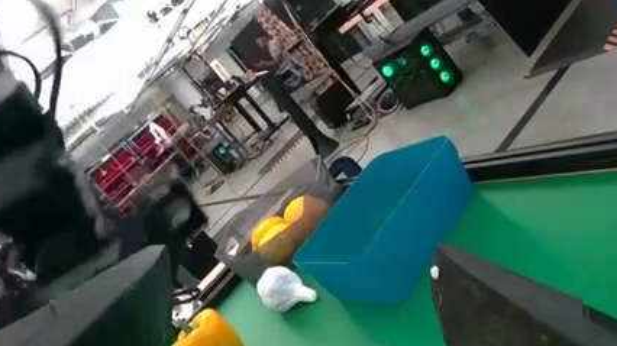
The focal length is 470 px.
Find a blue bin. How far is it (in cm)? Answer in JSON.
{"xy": [391, 219], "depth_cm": 43.1}
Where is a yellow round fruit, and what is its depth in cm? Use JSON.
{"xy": [273, 220], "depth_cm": 68.1}
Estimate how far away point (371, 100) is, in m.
4.03
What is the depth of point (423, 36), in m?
3.31
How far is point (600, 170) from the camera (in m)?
0.39
